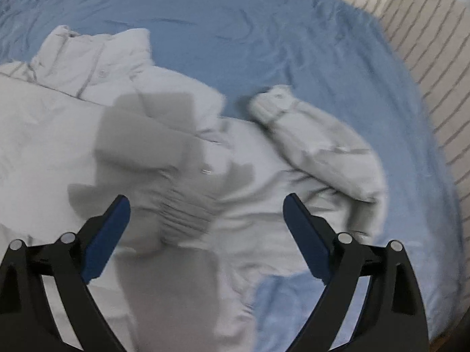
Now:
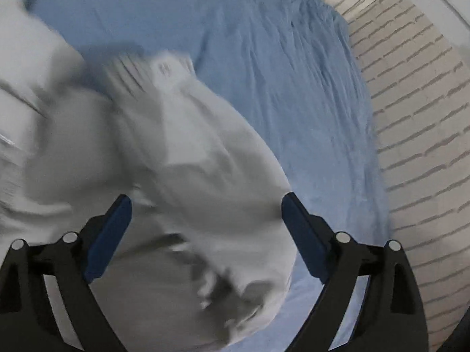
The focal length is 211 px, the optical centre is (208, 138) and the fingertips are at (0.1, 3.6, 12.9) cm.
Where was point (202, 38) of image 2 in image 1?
[286, 72]
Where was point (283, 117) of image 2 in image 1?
[353, 118]
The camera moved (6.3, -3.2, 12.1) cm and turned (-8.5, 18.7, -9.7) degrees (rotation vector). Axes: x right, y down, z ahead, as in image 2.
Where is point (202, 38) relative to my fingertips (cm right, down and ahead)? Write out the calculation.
Match in image 1: (286, 72)
Lens distortion: too large to triangulate
Estimated depth ≈ 30.2 cm
Right of the camera ≈ -0.9 cm
Down from the camera ≈ -15.6 cm
From the fingertips = (right, down, depth) - fingertips = (-0.9, -15.6, 30.2) - (0.1, 3.6, 12.9) = (-1.0, -19.2, 17.3) cm
Would the fingertips close on that exact spot? no
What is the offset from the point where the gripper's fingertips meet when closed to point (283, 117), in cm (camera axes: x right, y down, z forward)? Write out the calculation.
Match in image 1: (353, 118)
Lens distortion: too large to triangulate
Estimated depth ≈ 34.1 cm
Right of the camera ≈ 12.8 cm
Down from the camera ≈ -3.5 cm
From the fingertips = (right, down, depth) - fingertips = (12.8, -3.5, 34.1) - (0.1, 3.6, 12.9) = (12.7, -7.1, 21.2) cm
Would the fingertips close on that exact spot? no
